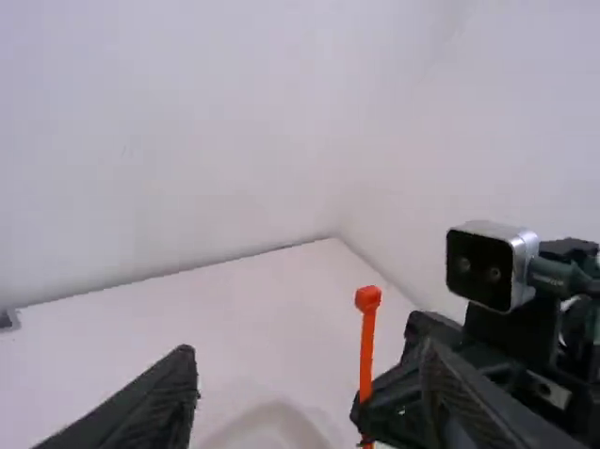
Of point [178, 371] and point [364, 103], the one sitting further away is point [364, 103].
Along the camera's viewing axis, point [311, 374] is 579 mm out.
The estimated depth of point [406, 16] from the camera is 700 mm.
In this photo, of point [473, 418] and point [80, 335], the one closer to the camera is point [473, 418].
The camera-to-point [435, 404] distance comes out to 84 mm.
